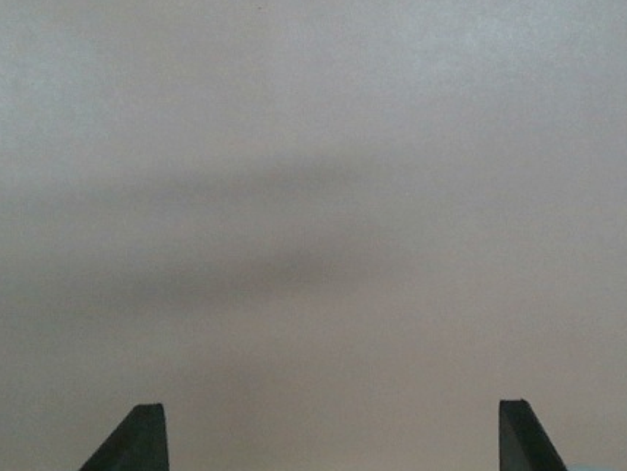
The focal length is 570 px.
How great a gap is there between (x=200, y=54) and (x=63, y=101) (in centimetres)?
15.1

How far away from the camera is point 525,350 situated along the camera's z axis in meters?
0.609

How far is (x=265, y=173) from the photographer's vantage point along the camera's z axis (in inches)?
23.36

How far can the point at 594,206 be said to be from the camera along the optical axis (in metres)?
0.562

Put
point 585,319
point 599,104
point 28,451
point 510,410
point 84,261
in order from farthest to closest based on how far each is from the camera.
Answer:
point 28,451, point 84,261, point 585,319, point 599,104, point 510,410

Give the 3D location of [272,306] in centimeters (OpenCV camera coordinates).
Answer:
(-4.3, 7.6, 62.7)

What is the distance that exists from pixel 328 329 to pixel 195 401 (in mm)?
173

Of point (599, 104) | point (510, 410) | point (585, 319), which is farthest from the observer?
point (585, 319)

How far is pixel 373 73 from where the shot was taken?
557 mm

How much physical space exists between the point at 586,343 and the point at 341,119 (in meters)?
0.361

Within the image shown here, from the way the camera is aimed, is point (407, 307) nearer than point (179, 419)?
Yes

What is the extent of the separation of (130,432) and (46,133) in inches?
21.50

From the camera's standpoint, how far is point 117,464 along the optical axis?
128 millimetres

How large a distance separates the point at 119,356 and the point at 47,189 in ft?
0.643

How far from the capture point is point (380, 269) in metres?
0.608

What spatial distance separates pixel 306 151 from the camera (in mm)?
584

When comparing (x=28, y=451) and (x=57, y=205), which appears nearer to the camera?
(x=57, y=205)

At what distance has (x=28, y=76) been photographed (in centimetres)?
59.6

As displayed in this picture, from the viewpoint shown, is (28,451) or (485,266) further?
(28,451)

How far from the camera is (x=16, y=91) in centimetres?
60.0

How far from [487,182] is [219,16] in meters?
0.317

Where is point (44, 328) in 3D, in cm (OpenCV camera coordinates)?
(-29.3, 10.1, 65.8)

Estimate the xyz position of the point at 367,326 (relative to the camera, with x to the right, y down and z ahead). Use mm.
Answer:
(60, 99, 623)
